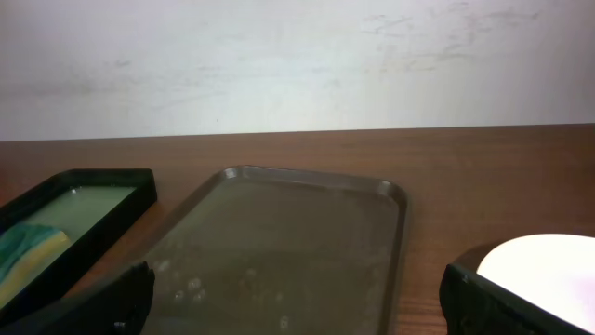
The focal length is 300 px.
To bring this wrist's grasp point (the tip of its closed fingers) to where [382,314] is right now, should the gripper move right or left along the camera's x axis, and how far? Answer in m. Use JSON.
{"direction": "right", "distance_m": 0.077}

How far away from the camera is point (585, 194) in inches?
14.54

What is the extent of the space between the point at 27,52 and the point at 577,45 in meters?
1.096

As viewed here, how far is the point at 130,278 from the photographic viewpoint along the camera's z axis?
0.083 metres

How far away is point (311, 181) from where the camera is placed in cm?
45.9

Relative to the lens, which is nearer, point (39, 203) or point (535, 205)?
point (535, 205)

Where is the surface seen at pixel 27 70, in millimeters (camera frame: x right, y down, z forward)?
(-634, -228, 709)

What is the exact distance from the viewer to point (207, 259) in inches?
13.53

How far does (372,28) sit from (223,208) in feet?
1.329

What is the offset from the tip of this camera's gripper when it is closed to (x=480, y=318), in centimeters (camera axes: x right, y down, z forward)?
(4.7, 0.3, -2.0)

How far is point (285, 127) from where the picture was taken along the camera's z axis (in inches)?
25.98

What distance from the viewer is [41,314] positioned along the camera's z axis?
6.1 centimetres

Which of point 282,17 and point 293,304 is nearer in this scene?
point 293,304

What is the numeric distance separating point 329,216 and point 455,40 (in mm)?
393

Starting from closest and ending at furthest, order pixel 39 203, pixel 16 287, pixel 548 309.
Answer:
pixel 548 309
pixel 16 287
pixel 39 203

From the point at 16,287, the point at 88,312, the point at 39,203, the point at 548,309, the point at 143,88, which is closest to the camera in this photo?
the point at 88,312

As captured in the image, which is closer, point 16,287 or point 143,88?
point 16,287

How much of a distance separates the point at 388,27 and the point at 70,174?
60.7 cm

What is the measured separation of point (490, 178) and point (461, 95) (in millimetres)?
210

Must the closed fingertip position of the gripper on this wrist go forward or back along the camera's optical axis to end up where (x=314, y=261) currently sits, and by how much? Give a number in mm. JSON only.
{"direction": "forward", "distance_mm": 228}

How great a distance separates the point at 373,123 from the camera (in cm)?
62.1

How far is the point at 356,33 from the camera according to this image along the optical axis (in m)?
0.547

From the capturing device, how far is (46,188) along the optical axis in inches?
19.15

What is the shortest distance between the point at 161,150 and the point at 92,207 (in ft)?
0.672

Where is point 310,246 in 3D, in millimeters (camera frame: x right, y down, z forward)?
(19, 91, 345)

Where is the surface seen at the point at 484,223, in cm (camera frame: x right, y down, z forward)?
(21.9, 6.6, 34.4)

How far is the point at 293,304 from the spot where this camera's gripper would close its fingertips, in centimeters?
20.8
